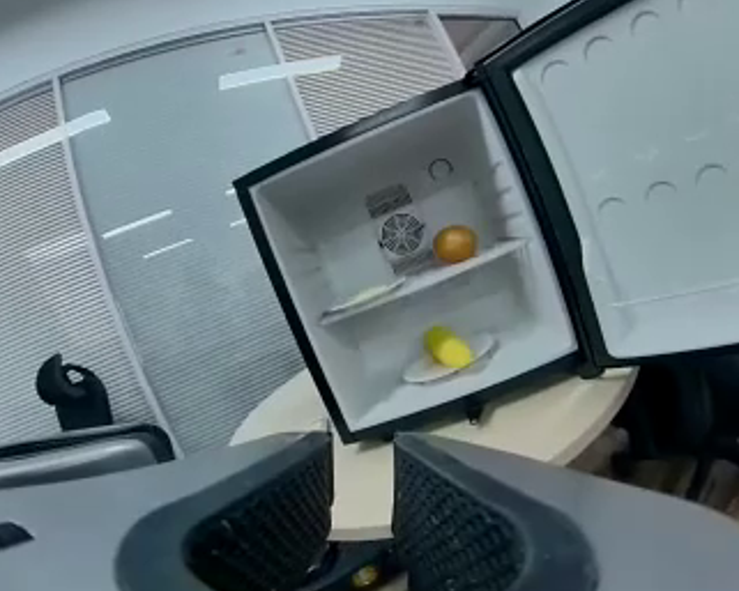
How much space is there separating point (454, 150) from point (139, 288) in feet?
4.270

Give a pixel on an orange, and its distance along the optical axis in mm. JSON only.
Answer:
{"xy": [454, 242], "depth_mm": 555}

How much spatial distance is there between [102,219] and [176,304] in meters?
0.485

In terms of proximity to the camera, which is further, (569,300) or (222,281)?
(222,281)

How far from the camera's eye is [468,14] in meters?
1.920

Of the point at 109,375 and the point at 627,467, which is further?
the point at 109,375

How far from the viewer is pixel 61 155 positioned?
113.3 cm

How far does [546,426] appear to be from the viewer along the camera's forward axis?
1.389 ft

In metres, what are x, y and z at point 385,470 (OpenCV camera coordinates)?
(0.024, 0.257, 0.484)

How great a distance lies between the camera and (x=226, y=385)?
1374 millimetres

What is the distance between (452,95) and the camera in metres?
0.439

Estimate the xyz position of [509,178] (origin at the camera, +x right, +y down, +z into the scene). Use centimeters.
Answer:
(20.1, -16.5, 45.8)

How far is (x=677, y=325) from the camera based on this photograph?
0.329 metres

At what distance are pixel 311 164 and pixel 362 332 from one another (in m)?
0.345

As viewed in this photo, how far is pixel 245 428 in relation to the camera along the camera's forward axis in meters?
0.819

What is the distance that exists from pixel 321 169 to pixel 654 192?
1.480 feet

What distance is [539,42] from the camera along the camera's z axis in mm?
324

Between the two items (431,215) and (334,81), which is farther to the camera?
(334,81)
